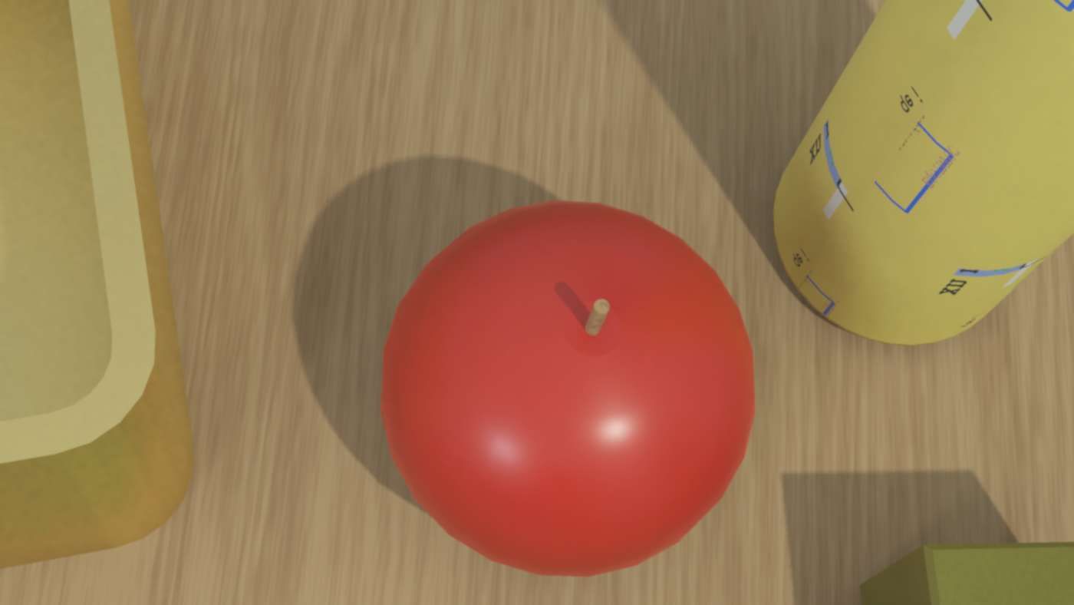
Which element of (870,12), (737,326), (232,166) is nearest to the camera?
(737,326)

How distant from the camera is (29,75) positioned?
0.329 metres

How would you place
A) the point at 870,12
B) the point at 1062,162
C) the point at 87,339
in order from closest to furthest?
the point at 1062,162 < the point at 87,339 < the point at 870,12

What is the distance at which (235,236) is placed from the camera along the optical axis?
1.063 ft

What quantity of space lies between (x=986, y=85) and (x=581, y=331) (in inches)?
2.94

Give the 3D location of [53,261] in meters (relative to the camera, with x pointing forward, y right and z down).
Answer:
(0.314, -0.097, -0.008)

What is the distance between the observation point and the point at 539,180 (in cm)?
33.7

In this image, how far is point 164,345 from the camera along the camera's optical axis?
0.866ft

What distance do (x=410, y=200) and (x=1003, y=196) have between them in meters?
0.126

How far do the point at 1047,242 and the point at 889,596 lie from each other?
7.2 cm

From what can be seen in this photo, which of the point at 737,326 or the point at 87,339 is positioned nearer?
the point at 737,326

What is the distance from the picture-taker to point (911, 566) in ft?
0.924

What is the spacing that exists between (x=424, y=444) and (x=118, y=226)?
0.062 metres

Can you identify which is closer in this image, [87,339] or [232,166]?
[87,339]

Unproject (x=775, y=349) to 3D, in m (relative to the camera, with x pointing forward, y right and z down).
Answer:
(0.329, 0.050, 0.010)

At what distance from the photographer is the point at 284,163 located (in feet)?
1.087

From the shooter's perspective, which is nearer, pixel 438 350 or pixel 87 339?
pixel 438 350

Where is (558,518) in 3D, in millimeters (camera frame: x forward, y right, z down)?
(259, 4, 36)

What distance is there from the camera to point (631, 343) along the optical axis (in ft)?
0.846

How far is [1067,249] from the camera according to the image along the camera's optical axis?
0.345 m

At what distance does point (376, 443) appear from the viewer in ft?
1.022

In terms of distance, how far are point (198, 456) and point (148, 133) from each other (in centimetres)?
7.2

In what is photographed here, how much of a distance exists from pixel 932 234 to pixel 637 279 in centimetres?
5.7
